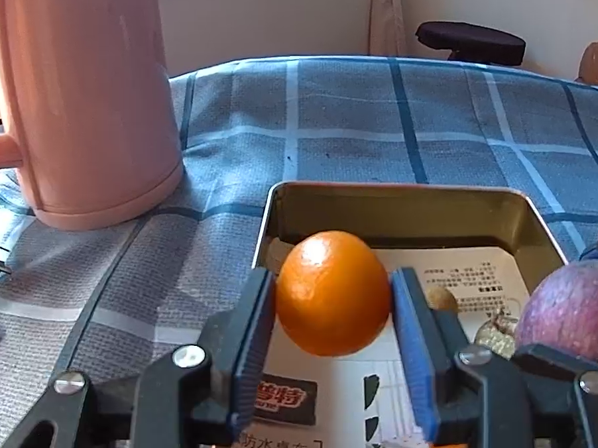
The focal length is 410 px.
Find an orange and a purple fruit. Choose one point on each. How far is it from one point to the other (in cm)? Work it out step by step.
Orange: at (333, 286), depth ≈ 10.6 cm
Purple fruit: at (591, 310), depth ≈ 8.9 cm
Gap across the image ≈ 7.1 cm
Depth gap = 10.6 − 8.9 = 1.7 cm
Straight-line distance = √(gap across the image² + depth gap²) = √(7.1² + 1.7²) = 7.3 cm
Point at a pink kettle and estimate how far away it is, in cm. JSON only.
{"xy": [90, 140], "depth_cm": 23.0}
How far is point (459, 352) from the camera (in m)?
0.078
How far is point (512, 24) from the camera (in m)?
2.193
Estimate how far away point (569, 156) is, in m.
0.351
